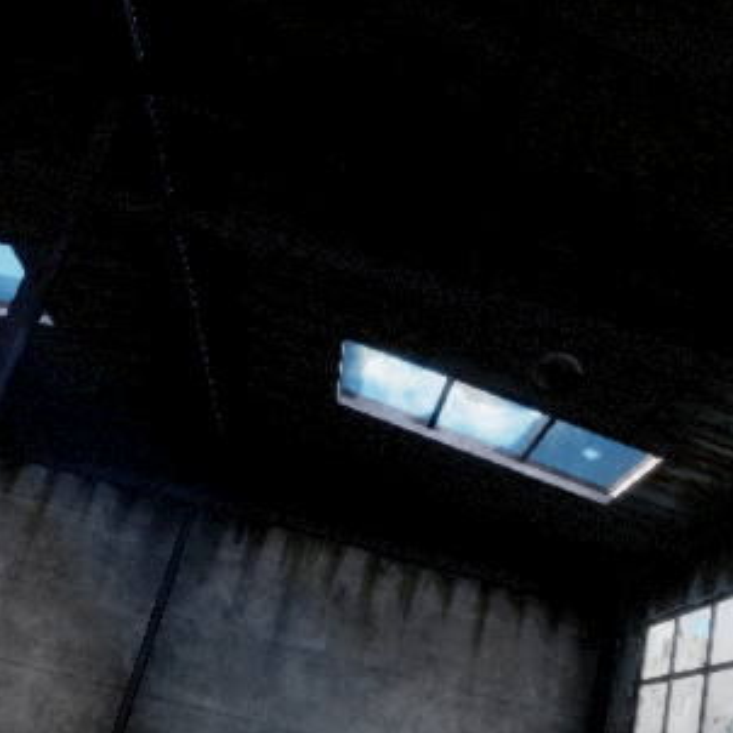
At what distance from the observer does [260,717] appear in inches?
483

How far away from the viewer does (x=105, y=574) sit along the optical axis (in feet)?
43.3

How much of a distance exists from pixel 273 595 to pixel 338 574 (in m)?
1.22

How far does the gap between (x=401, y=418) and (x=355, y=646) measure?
4324 mm

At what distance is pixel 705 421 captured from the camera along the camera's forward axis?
8.78 m

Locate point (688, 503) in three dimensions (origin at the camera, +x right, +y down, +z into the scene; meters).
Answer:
(4.52, 1.95, 10.54)

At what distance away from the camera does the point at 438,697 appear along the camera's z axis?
12.6m

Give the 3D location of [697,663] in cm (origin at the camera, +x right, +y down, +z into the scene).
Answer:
(1398, 1250, 3031)

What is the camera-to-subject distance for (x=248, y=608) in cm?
1311

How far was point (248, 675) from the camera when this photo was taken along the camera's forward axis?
12562 mm

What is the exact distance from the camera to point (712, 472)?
379 inches

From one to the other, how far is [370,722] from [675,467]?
667 cm

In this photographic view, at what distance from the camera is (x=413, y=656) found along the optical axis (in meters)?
12.9

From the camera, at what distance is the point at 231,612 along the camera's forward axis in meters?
13.1

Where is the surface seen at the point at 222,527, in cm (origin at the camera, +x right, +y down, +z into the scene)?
(-258, 296, 1376)

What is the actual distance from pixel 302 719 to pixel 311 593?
2.18 metres
